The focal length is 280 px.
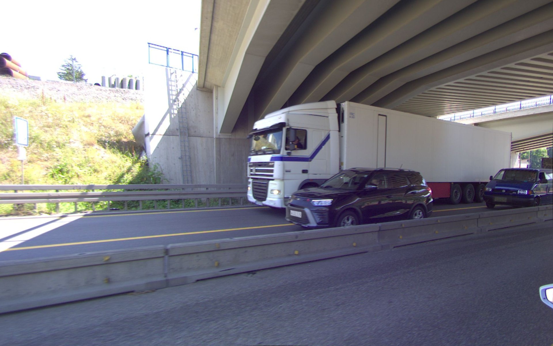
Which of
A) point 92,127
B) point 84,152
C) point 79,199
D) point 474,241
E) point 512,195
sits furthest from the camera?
point 92,127

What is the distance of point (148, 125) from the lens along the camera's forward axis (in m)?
15.7

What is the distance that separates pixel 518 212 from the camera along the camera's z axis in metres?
9.28

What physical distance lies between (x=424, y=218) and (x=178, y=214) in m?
7.19

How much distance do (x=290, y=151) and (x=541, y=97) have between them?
3028 centimetres

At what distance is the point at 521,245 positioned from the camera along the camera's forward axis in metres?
6.18

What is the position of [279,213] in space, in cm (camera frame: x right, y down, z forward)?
(2, 128, 990)

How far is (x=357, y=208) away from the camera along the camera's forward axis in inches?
263

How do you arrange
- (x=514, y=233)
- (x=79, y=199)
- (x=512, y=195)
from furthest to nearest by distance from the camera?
(x=512, y=195) > (x=79, y=199) > (x=514, y=233)

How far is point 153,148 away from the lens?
15.6 m

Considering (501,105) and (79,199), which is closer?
(79,199)

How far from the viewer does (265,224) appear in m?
7.83

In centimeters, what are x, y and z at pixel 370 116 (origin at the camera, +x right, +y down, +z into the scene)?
(361, -219, 1111)

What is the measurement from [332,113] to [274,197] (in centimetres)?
363

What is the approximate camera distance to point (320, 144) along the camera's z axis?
9.98m

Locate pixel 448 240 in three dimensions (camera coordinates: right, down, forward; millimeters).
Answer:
(3879, 1433, 6474)

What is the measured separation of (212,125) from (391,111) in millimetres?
10276

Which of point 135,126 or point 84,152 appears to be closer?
point 84,152

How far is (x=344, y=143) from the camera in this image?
1046cm

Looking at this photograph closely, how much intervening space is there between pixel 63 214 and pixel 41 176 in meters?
5.03

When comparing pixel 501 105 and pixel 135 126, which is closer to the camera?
pixel 135 126

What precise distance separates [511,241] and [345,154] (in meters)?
5.39

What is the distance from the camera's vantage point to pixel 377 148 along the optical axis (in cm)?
1138
